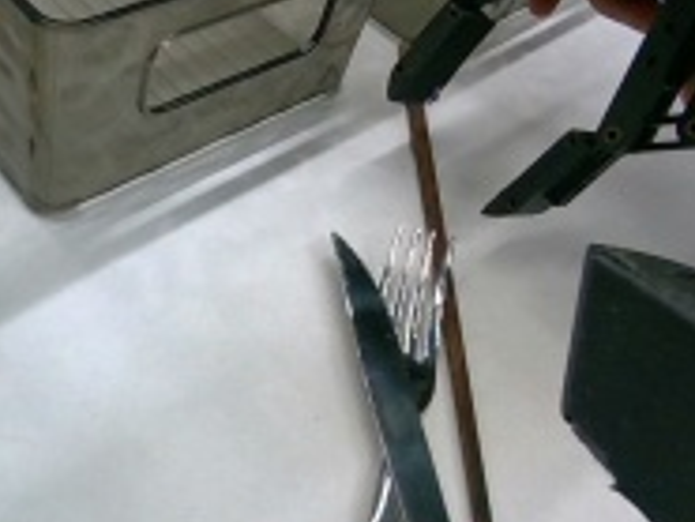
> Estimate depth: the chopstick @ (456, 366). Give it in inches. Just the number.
11
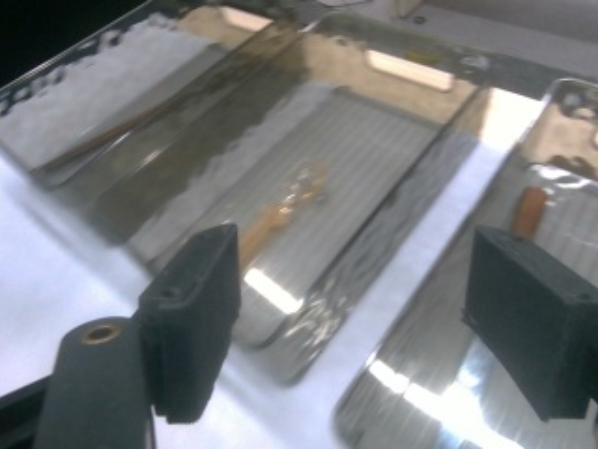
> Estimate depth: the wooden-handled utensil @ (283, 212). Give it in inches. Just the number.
13
